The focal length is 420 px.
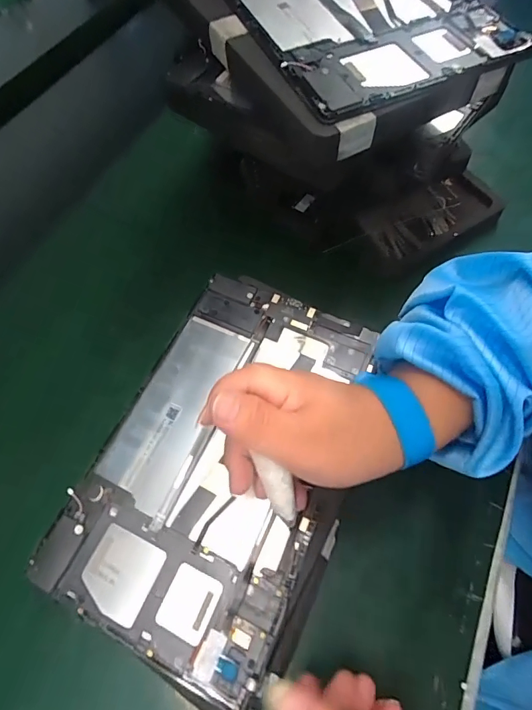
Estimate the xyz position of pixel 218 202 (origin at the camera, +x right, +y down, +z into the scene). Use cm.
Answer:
(-4.8, -16.1, 41.9)

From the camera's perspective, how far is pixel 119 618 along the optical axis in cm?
26.1

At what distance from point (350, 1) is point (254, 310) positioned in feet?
0.74

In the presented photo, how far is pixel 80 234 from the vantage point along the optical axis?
17.96 inches

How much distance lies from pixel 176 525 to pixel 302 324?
16.3cm

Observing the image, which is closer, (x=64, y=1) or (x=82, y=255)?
(x=82, y=255)

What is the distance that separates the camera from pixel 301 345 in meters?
0.32

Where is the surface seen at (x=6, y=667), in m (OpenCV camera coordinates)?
(-0.211, 0.249, 0.380)

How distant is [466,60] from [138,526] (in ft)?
1.15

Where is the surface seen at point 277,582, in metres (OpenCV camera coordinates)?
(0.007, 0.130, 0.263)

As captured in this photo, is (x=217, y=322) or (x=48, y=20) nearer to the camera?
(x=217, y=322)

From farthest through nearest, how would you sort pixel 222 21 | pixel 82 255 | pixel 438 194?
pixel 82 255, pixel 438 194, pixel 222 21

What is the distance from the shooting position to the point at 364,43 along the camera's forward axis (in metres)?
0.24

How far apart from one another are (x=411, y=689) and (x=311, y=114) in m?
0.35

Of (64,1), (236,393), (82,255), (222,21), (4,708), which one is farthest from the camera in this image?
(64,1)

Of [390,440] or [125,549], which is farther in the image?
[125,549]

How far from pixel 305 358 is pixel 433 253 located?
0.607ft

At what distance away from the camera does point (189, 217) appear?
0.44 metres

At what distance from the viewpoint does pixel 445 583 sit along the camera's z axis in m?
0.31

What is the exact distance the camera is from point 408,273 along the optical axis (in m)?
0.40

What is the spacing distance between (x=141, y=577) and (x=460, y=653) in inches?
8.22

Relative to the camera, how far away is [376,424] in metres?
0.22

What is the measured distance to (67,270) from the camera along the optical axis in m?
0.47
